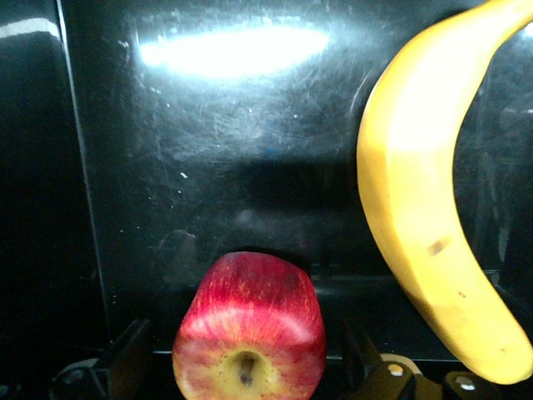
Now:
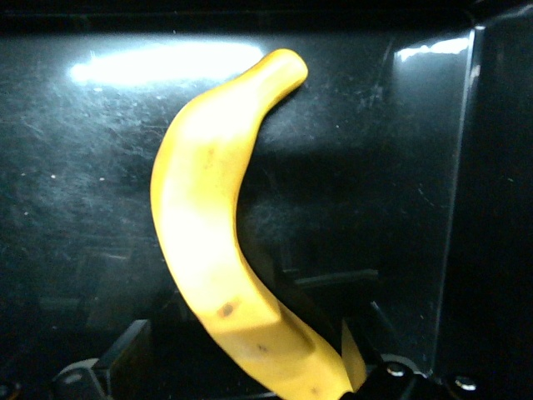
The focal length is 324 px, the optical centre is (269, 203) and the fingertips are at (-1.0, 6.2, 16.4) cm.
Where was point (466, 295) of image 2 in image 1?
out of view
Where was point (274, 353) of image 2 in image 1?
[472, 303]
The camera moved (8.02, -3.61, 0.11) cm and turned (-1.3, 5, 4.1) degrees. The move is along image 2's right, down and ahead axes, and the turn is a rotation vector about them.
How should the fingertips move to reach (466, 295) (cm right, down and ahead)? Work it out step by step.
Match in image 1: out of view, so can't triangulate
Estimated depth ≈ 18.0 cm
Right of the camera ≈ 11.1 cm
Down from the camera ≈ 5.2 cm
Offset = (right, down, depth) − fingertips = (11.1, 5.2, 18.0) − (-1.0, 6.2, 16.4) = (12.1, -1.0, 1.6) cm
Between the fingers? no
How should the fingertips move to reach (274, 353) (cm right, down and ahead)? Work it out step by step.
Match in image 1: (472, 303)
Lens distortion: small
Without the rotation = (472, 303) rotated by (1.3, -5, -4.1) degrees = (439, 277)
Parallax in x = 439 − 274 = 165 px
Pixels from centre = 439 − 269 = 170 px
Depth = (focal length × move right − pixels from centre × move ahead) / parallax = (324 × 8.02 − 170 × 0.11) / 165 = (2598.48 − 18.7) / 165 = 2579.78 / 165 = 15.6 cm
Right of the camera = (x − centre x) × depth / focal length = (274 − 269) × 15.6 / 324 = 0.2 cm
Down from the camera = (y − centre y) × depth / focal length = (353 − 203) × 15.6 / 324 = 7.2 cm
Offset = (right, down, depth) − fingertips = (0.2, 7.2, 15.6) − (-1.0, 6.2, 16.4) = (1.2, 1.0, -0.8) cm
Between the fingers? maybe
